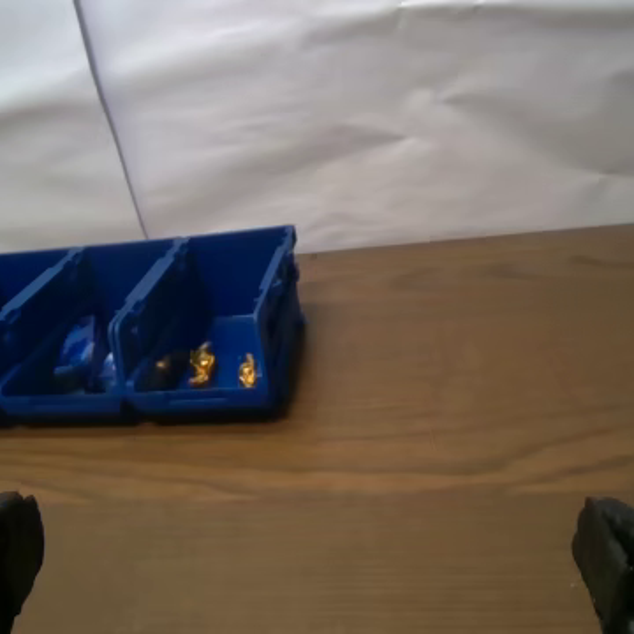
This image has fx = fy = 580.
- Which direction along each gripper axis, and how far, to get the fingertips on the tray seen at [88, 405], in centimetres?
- In gripper coordinates, the offset from the fingertips to the tray seen at [88, 405] is 15.8 centimeters to the left, 16.2 centimeters down and 24.2 centimeters forward.
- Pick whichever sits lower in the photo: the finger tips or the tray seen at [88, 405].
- The finger tips are lower in the photo.
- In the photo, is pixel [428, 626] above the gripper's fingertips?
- No.
